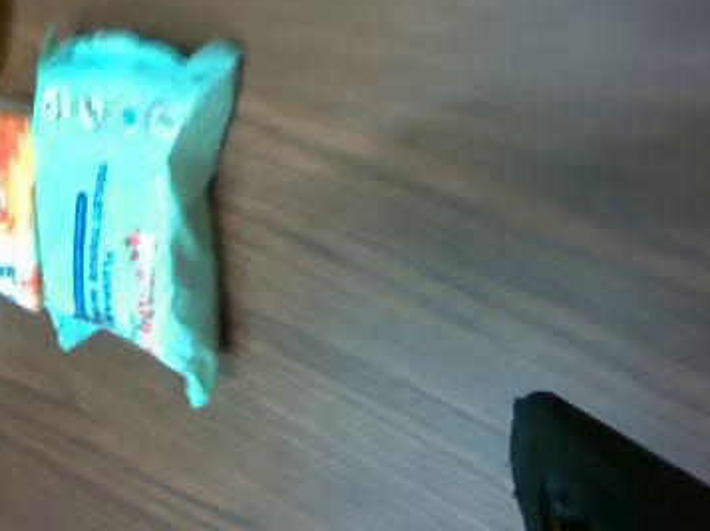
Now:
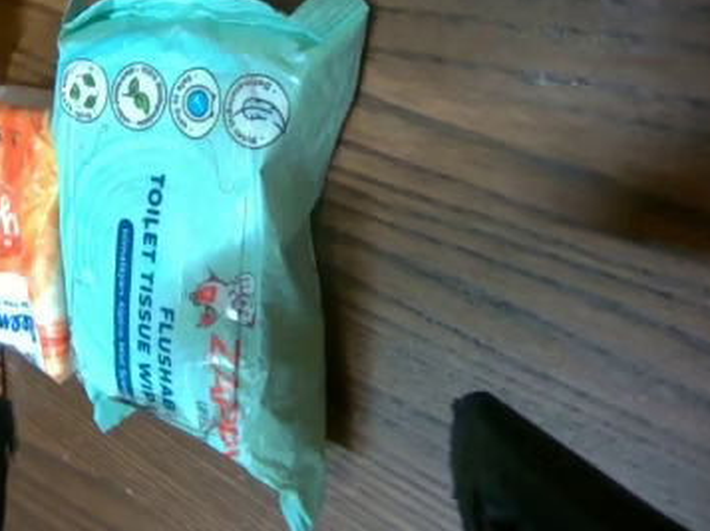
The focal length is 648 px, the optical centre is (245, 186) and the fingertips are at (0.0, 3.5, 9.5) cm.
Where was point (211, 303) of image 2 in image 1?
[136, 247]
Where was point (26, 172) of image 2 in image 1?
[12, 161]
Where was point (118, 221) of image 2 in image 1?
[77, 194]
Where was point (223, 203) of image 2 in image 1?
[144, 181]
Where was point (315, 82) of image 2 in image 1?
[201, 104]
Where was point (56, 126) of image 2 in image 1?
[35, 129]
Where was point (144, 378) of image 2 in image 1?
[93, 300]
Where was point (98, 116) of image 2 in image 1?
[64, 123]
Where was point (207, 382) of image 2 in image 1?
[134, 300]
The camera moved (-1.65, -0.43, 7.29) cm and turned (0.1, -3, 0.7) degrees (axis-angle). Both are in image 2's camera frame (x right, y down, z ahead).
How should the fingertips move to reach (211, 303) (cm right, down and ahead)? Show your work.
Same point in image 1: (136, 247)
Lens distortion: small
Corrected for the turn = (136, 247) rotated by (-0.1, 3, -0.7) degrees = (171, 249)
Parallax in y = 249 - 303 = -54 px
Pixels from centre = 249 - 186 = 63 px
Depth = (focal length · move down - pixels from centre · move ahead) / parallax = (648 · (-0.43) - 63 · 7.29) / (-54) = (-278.64 - 459.27) / (-54) = -737.91 / (-54) = 13.7 cm
Right of the camera = (x - centre x) · depth / focal length = (211 - 245) · 13.7 / 648 = -0.7 cm
Down from the camera = (y - centre y) · depth / focal length = (303 - 186) · 13.7 / 648 = 2.5 cm
From the fingertips = (right, down, depth) - fingertips = (-0.7, 2.5, 13.7) - (0.0, 3.5, 9.5) = (-0.7, -1.0, 4.2) cm
Would the fingertips close on that exact spot? no
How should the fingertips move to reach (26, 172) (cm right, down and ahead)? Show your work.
Same point in image 1: (12, 161)
Lens distortion: small
Corrected for the turn = (12, 161) rotated by (-0.1, 3, -0.7) degrees = (49, 165)
Parallax in x = 49 - 26 = 23 px
Pixels from centre = 49 - 245 = -196 px
Depth = (focal length · move right - pixels from centre · move ahead) / parallax = (648 · (-1.65) - (-196) · 7.29) / 23 = (-1069.2 - (-1428.84)) / 23 = 359.64 / 23 = 15.6 cm
Right of the camera = (x - centre x) · depth / focal length = (26 - 245) · 15.6 / 648 = -5.3 cm
Down from the camera = (y - centre y) · depth / focal length = (172 - 186) · 15.6 / 648 = -0.3 cm
From the fingertips = (right, down, depth) - fingertips = (-5.3, -0.3, 15.6) - (0.0, 3.5, 9.5) = (-5.3, -3.8, 6.1) cm
Would the fingertips close on that exact spot? no
